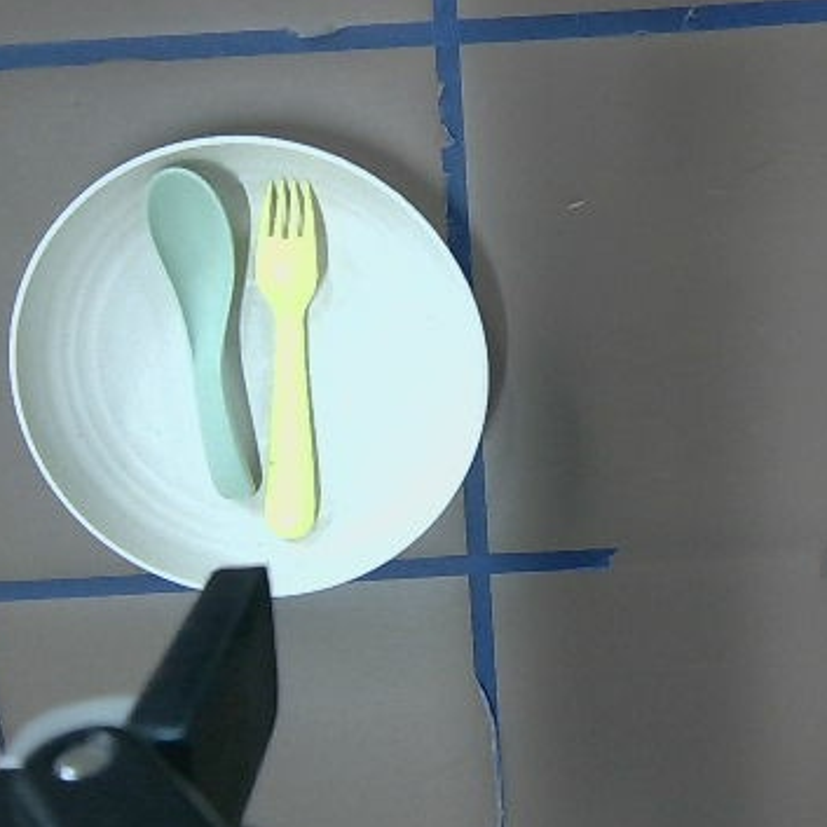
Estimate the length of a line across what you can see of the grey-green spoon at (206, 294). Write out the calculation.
Actual size ≈ 14.2 cm
Opposite edges: (176, 168), (254, 489)
Apparent size = √((254 - 176)² + (489 - 168)²) = 330 px
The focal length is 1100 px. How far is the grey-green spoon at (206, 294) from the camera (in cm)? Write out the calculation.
Depth = focal length · actual size / apparent size = 1100 · 14.2 / 330 = 47.3 cm
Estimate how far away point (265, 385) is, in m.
0.486
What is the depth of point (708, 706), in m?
0.524
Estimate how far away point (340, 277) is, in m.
0.472
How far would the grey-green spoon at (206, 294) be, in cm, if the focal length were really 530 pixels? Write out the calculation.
Depth = focal length · actual size / apparent size = 530 · 14.2 / 330 = 22.8 cm
